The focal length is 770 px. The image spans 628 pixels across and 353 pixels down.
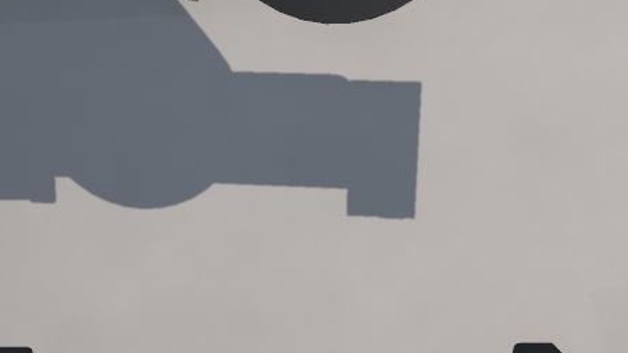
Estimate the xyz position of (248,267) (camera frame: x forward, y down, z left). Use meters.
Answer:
(0.264, 0.031, 0.023)

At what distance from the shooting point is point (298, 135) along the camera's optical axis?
0.824ft

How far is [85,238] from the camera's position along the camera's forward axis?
0.873ft

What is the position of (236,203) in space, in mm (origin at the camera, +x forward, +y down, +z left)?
(259, 9, 26)

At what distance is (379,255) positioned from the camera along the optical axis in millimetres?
259

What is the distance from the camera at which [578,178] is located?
0.248 m

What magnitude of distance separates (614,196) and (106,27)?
0.562ft

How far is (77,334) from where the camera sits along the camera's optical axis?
0.276m

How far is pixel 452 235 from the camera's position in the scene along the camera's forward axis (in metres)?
0.256

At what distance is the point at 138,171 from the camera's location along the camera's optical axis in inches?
10.18

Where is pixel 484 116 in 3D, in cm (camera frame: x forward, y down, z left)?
(24.5, -1.9, -5.3)

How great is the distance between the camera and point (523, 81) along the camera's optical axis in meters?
0.242

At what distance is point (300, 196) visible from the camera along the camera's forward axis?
0.841ft
